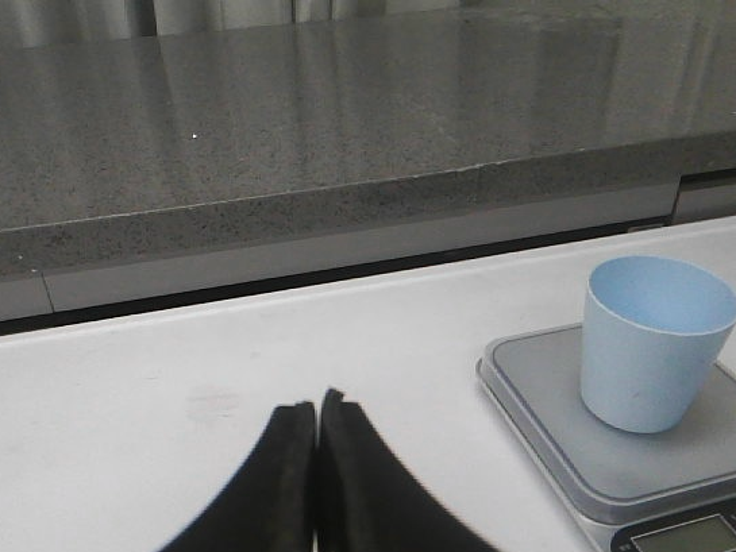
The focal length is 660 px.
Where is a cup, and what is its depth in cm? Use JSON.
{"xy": [661, 316], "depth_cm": 39.2}
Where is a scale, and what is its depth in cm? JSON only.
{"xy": [658, 500], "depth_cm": 34.8}
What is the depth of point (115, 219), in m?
0.519
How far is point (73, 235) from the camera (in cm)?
51.9
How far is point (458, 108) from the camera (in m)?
0.685
